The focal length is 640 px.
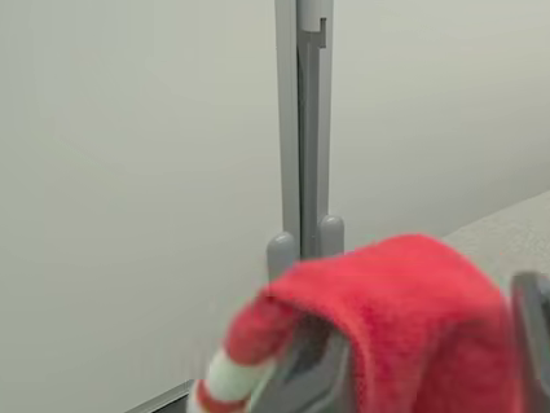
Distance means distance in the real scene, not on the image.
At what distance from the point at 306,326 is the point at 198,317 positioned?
73.9 cm

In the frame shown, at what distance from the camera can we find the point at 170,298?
780 mm

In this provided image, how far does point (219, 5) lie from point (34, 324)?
36.5 cm

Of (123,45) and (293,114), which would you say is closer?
(123,45)

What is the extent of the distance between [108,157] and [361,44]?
0.325 meters

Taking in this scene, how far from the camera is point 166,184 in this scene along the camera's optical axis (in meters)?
0.721

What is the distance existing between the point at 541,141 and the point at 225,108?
0.654m

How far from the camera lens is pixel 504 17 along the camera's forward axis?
91.1cm

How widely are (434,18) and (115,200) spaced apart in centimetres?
46.3

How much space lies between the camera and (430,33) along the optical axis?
0.846m

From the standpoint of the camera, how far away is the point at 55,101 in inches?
24.85

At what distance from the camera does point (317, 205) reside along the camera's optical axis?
0.856 m

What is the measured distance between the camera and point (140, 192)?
708 mm

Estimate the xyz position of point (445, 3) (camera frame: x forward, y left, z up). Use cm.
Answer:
(83.8, -22.7, 27.6)

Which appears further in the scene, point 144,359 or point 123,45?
point 144,359

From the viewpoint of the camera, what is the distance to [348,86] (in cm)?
80.7

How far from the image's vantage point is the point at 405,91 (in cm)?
86.1

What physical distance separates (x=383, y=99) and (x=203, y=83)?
258mm

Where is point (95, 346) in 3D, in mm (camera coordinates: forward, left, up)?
(748, 187, -153)

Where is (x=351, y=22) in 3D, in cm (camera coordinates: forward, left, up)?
(77.2, -9.2, 22.0)
